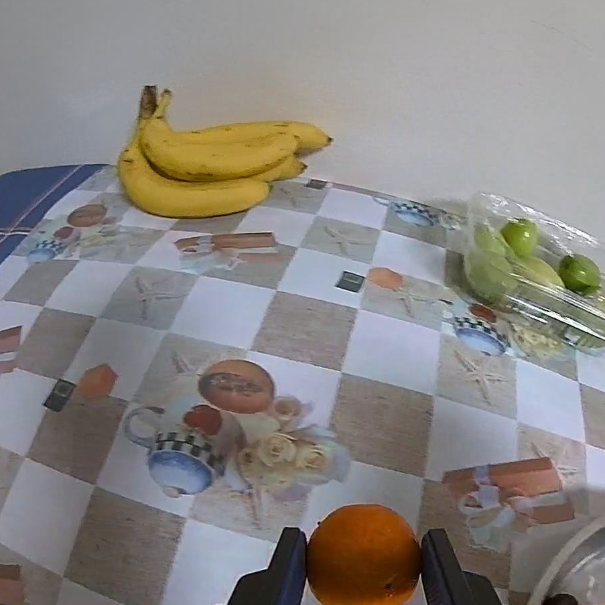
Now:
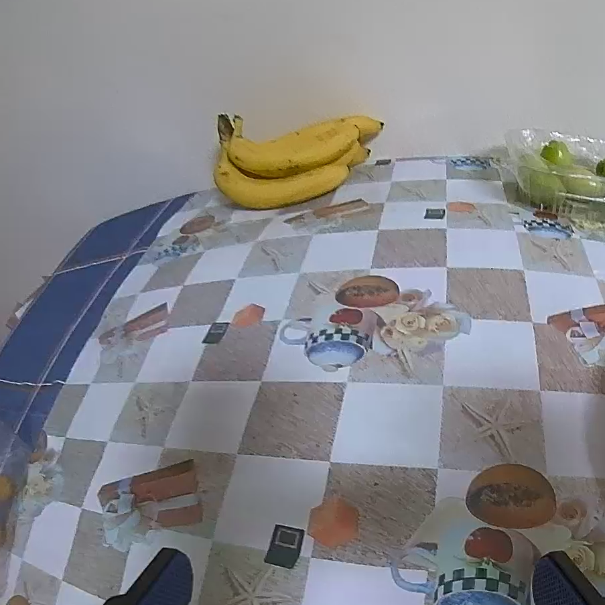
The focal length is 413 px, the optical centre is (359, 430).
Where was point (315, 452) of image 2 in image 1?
[143, 602]
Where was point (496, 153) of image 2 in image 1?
[451, 208]
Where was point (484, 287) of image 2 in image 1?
[379, 412]
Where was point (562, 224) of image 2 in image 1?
[499, 332]
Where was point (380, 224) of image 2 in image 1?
[281, 282]
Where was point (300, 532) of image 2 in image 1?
out of view
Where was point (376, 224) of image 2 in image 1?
[276, 279]
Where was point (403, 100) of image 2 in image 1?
[365, 119]
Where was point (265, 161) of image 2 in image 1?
[176, 160]
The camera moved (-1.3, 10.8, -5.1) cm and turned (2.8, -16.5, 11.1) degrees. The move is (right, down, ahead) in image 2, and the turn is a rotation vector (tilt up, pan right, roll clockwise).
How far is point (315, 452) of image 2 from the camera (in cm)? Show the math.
Match in image 1: (143, 602)
Lens distortion: too large to triangulate
Estimated depth ≈ 26.4 cm
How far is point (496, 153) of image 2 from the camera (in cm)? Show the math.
Match in image 1: (451, 208)
Lens distortion: too large to triangulate
Estimated depth ≈ 43.6 cm
